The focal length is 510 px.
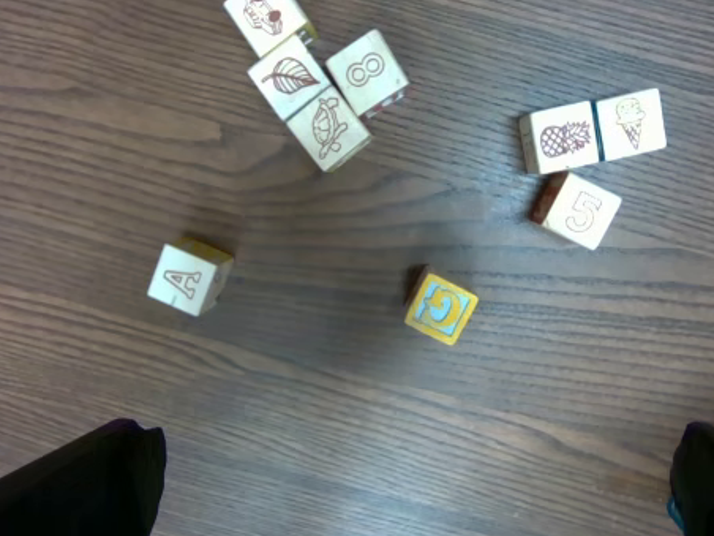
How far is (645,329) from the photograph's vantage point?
28.3 cm

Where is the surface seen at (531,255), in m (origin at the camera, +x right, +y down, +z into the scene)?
(0.099, -0.007, 0.283)

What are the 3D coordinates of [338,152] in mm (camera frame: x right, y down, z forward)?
(-8, -57, 256)

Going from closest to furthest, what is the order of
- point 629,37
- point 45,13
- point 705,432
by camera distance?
point 705,432 < point 629,37 < point 45,13

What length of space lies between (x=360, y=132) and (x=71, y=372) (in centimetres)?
22.9

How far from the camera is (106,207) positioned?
305mm

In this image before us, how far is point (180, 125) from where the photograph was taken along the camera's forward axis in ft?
0.959

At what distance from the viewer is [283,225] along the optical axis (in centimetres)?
29.5

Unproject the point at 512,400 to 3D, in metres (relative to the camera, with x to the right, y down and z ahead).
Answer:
(0.093, 0.079, 0.298)

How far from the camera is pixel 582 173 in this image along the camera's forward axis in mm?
273

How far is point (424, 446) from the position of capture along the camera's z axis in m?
0.309

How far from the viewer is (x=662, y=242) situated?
27.4 centimetres

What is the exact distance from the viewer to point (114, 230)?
306mm

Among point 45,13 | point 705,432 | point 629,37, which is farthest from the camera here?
point 45,13

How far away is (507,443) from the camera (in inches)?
11.93

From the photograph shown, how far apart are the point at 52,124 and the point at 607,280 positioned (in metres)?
0.324

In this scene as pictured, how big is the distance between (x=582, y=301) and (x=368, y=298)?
0.122 m

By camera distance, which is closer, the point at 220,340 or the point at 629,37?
the point at 629,37

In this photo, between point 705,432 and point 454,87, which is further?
point 454,87

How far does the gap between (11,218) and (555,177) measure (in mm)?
308

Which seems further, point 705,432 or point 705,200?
point 705,200

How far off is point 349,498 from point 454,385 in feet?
0.324

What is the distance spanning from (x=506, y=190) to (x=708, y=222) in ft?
0.376
